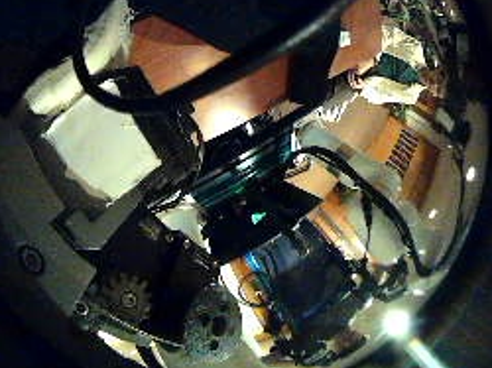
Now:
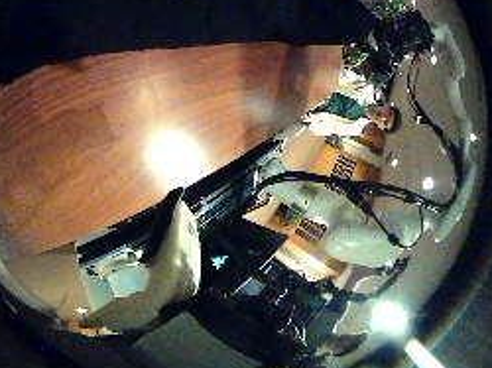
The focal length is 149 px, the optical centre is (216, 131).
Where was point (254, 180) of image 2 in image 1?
[292, 143]
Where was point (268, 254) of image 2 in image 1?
[300, 214]
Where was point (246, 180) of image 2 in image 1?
[284, 140]
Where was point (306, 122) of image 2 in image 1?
[357, 89]
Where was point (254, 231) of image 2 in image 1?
[294, 193]
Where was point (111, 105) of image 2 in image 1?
[160, 79]
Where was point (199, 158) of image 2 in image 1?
[224, 110]
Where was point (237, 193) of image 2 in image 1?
[275, 153]
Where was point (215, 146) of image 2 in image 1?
[235, 101]
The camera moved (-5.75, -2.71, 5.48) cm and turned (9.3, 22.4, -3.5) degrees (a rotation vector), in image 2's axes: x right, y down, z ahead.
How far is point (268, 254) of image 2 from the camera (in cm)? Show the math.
Same point in image 1: (300, 214)
Lens distortion: too large to triangulate
Depth by eye ≈ 30.1 cm
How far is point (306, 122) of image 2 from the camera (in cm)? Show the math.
Same point in image 1: (357, 89)
Lens distortion: too large to triangulate
Depth by eye ≈ 95.0 cm
